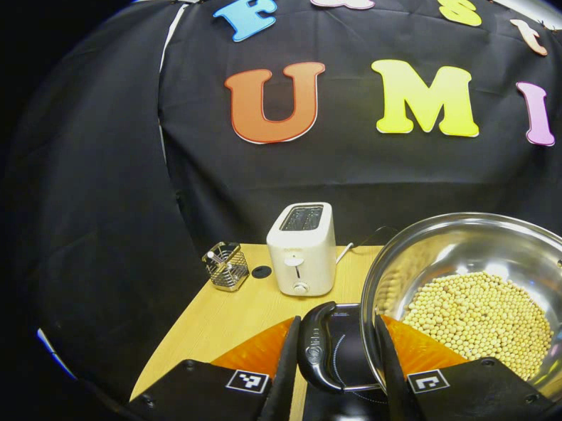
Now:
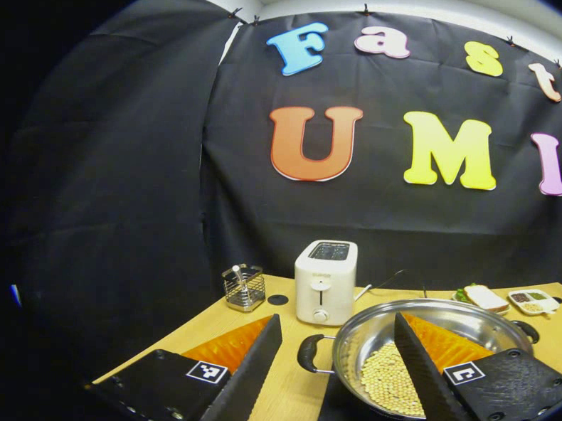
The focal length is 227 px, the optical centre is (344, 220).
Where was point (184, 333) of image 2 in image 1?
[183, 325]
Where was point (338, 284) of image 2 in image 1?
[312, 256]
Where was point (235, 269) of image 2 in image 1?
[214, 251]
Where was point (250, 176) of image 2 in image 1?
[214, 147]
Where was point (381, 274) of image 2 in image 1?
[362, 231]
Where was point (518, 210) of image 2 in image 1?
[504, 159]
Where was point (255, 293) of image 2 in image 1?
[239, 268]
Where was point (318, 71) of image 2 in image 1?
[271, 32]
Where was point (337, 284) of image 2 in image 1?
[311, 256]
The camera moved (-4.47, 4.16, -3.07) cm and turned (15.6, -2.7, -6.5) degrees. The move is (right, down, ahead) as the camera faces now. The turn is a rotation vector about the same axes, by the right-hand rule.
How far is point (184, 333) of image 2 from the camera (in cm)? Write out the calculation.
In image 1: (183, 325)
Lens distortion: too large to triangulate
Estimated depth ≈ 31.1 cm
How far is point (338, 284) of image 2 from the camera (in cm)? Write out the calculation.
In image 1: (312, 256)
Lens distortion: too large to triangulate
Estimated depth ≈ 42.0 cm
